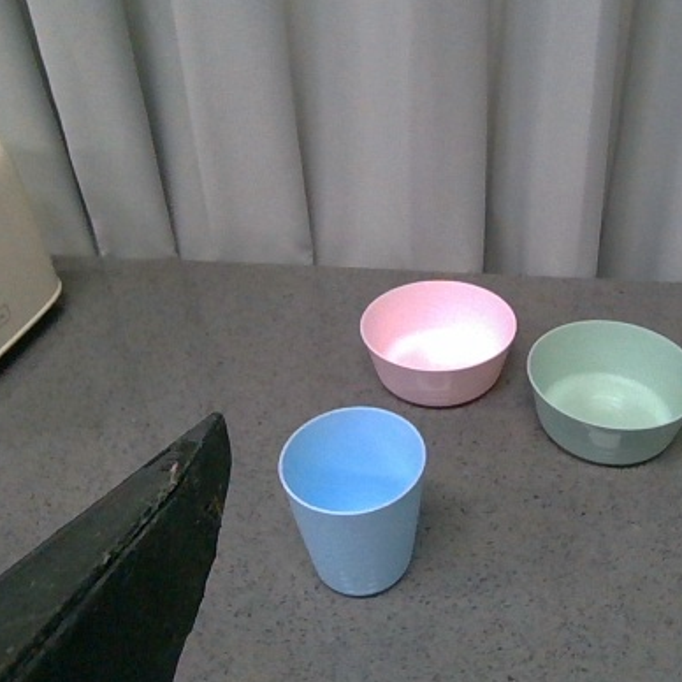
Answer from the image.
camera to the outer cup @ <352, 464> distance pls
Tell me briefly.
Maybe 0.410 m.
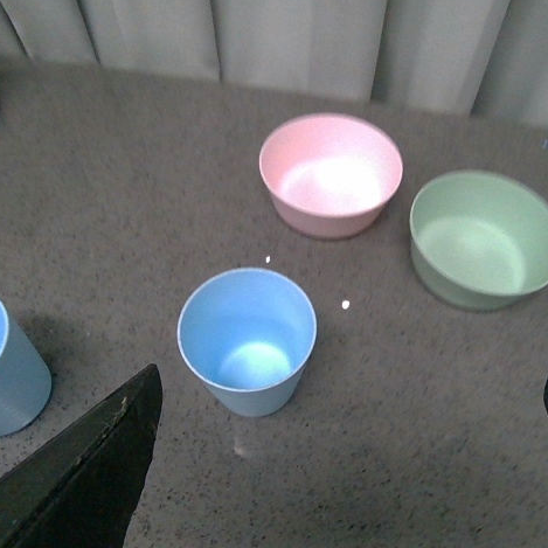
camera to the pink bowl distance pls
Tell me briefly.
Maybe 0.435 m.
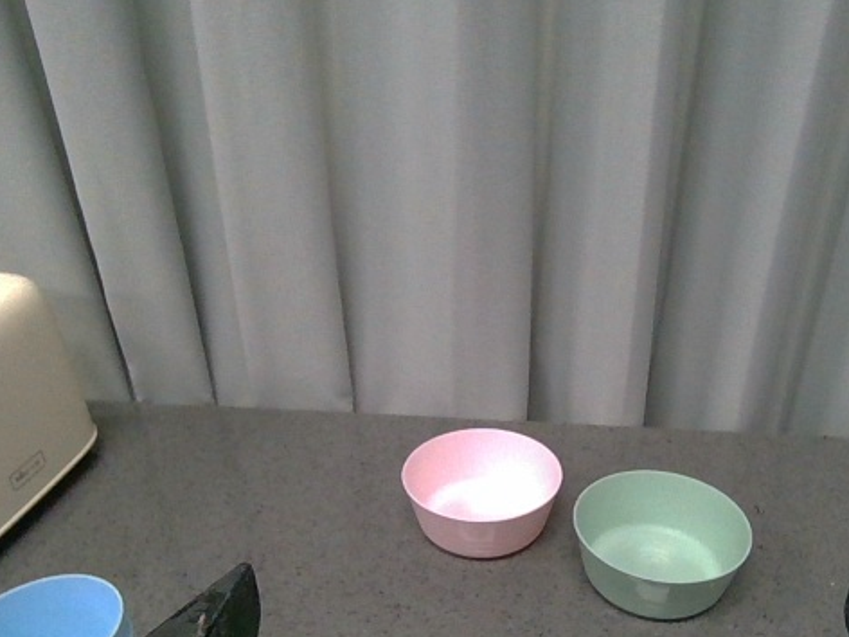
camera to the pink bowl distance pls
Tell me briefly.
Maybe 0.585 m.
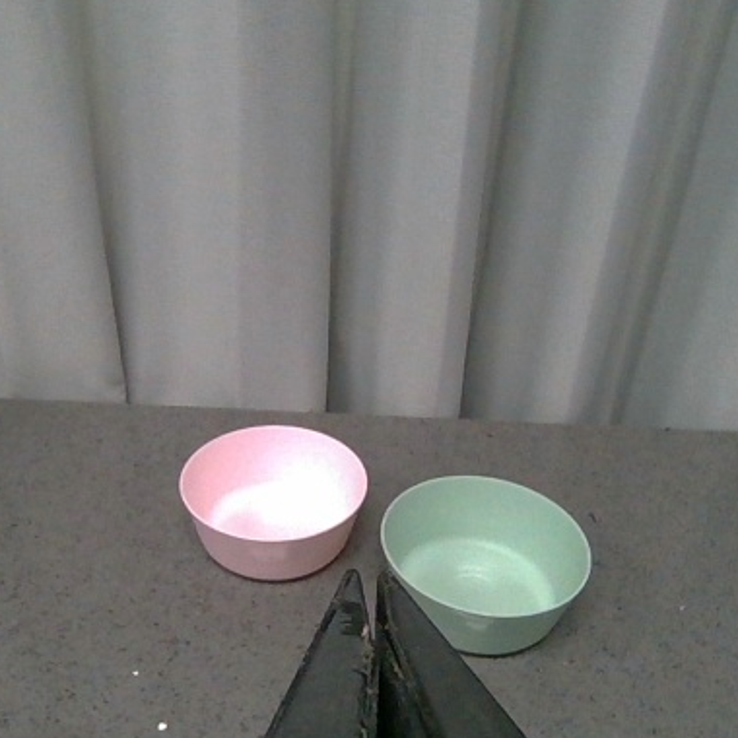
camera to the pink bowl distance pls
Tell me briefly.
Maybe 0.543 m.
